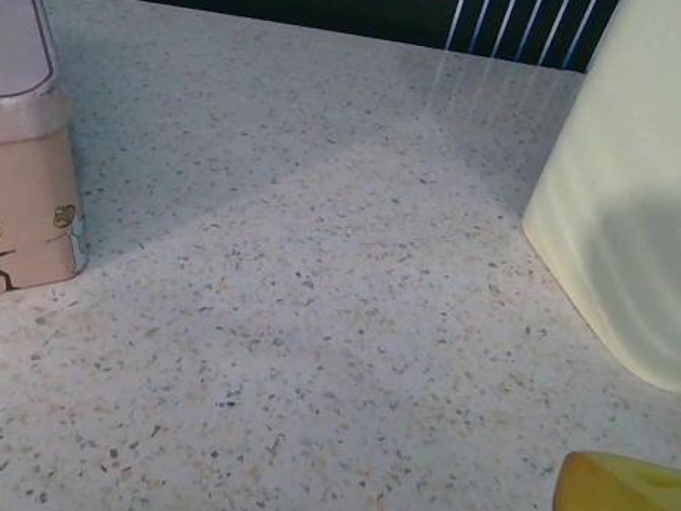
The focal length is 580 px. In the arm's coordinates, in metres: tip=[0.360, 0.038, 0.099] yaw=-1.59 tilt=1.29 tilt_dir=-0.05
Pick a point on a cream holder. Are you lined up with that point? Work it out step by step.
Cream holder: at (647, 175)
Where the gripper would land if lowered vertically: below the picture
Error right in the picture ≈ 0.145 m
Error up in the picture ≈ 0.136 m
Picture right, in the arm's axes = (cos(yaw), sin(yaw)) = (cos(-1.59), sin(-1.59)) = (-0.019, -1.000)
Picture up, in the arm's axes = (-sin(yaw), cos(yaw)) = (1.000, -0.019)
Move = error right * picture right + error up * picture up = 0.145 * (-0.019, -1.000) + 0.136 * (1.000, -0.019) = (0.133, -0.148) m
Target = tip + move = (0.360, 0.038) + (0.133, -0.148) = (0.493, -0.110) m
Length of the move = sqrt(0.133^2 + (-0.148)^2) = 0.199 m
Lined up (within 0.02 m)? 0.199 >= 0.02, so no
